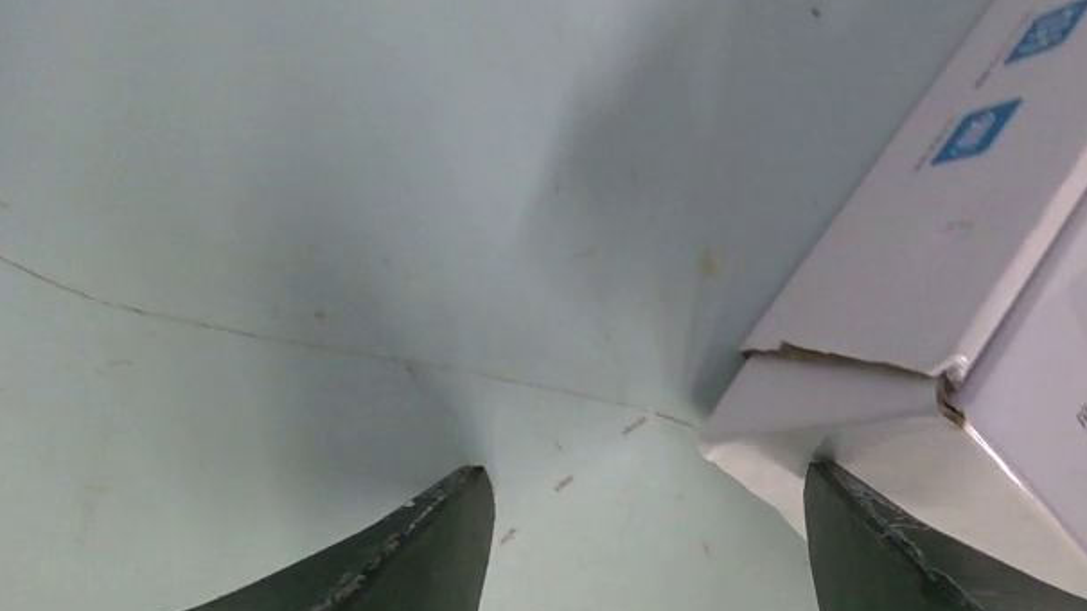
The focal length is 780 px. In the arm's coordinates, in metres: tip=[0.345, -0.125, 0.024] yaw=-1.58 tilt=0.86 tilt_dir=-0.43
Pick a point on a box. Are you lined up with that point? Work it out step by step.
Box: at (1080, 333)
Spot straight below the gripper: (601, 467)
Offset right in the image ≈ 0.064 m
Offset up in the image ≈ 0.030 m
Image right, in the arm's axes = (cos(yaw), sin(yaw)) = (cos(-1.58), sin(-1.58)) = (-0.009, -1.000)
Image up, in the arm's axes = (-sin(yaw), cos(yaw)) = (1.000, -0.009)
Move = offset right * image right + offset up * image up = 0.064 * (-0.009, -1.000) + 0.030 * (1.000, -0.009) = (0.029, -0.064) m
New position = tip + move = (0.345, -0.125) + (0.029, -0.064) = (0.374, -0.189) m
Distance to move = sqrt(0.029^2 + (-0.064)^2) = 0.070 m
Lined up (within 0.02 m)? 0.070 >= 0.02, so no
